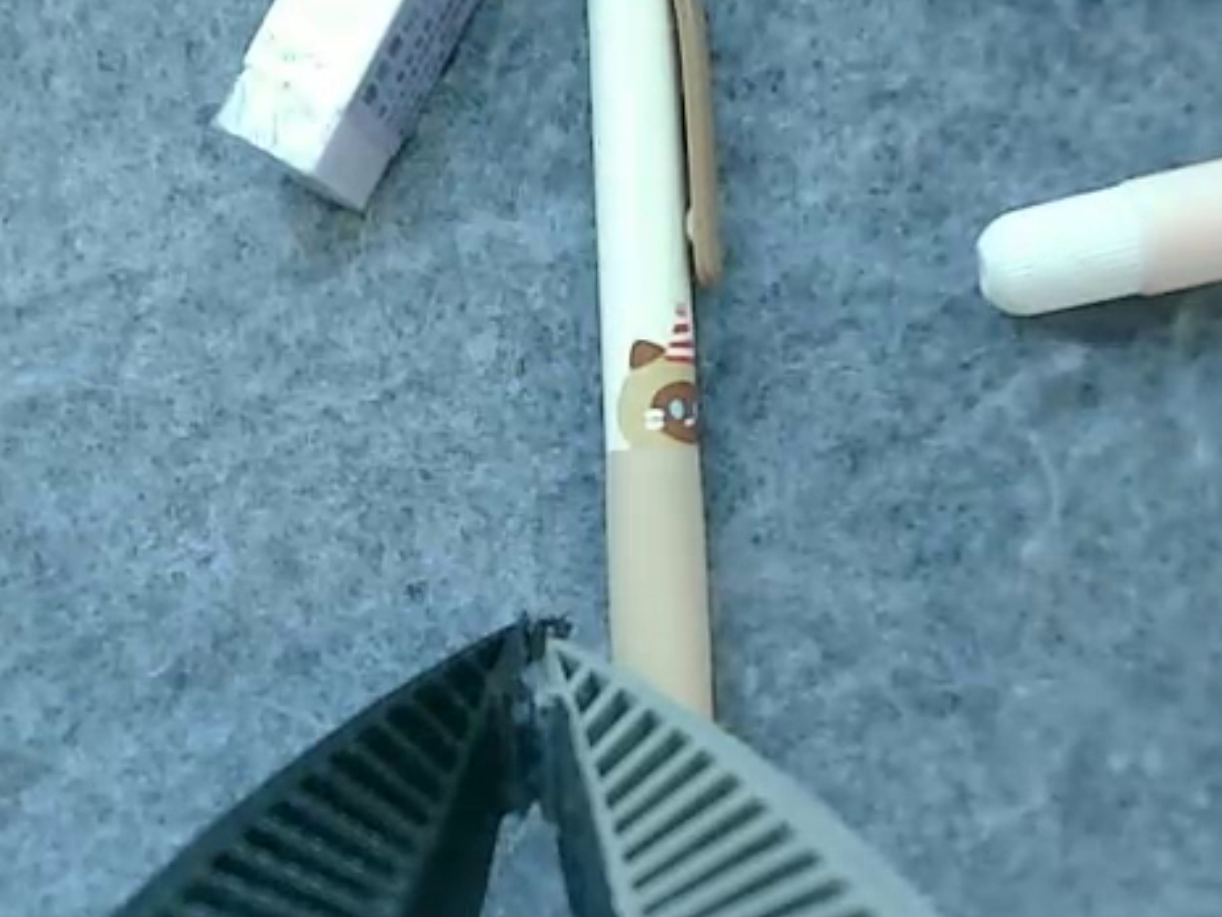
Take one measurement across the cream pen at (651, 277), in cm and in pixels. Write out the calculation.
Actual span ≈ 1.3 cm
Opposite edges: (599, 280), (715, 275)
Apparent span = sqrt((715 - 599)^2 + (280 - 275)^2) = 116 px
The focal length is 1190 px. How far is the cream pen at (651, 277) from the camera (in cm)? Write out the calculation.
Depth = focal length * actual span / apparent span = 1190 * 1.3 / 116 = 13.3 cm
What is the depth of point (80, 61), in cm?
16.3
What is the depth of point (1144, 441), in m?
0.128
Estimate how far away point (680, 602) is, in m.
0.131
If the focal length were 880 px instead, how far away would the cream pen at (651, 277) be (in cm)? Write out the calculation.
Depth = focal length * actual span / apparent span = 880 * 1.3 / 116 = 9.9 cm
